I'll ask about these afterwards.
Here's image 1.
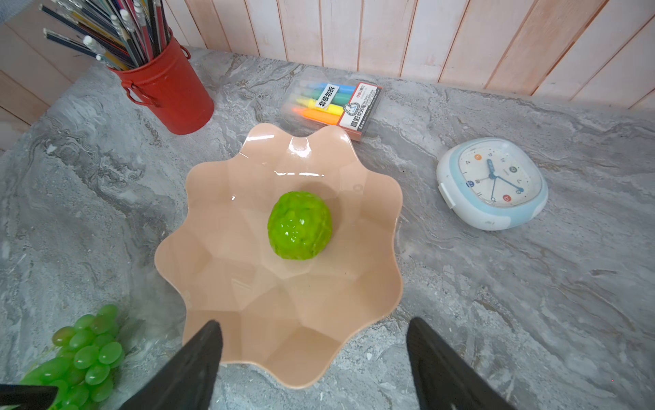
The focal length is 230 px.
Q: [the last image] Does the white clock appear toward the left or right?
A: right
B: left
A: A
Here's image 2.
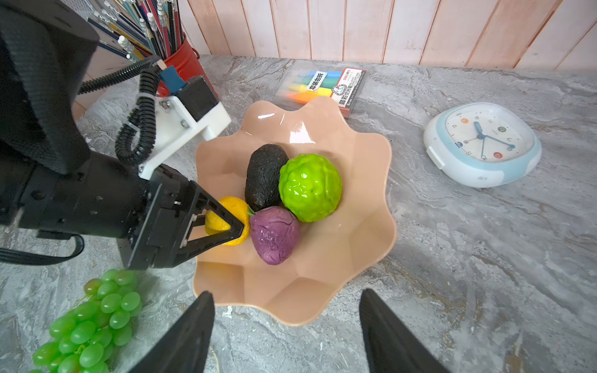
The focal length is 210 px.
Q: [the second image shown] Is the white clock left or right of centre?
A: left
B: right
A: B
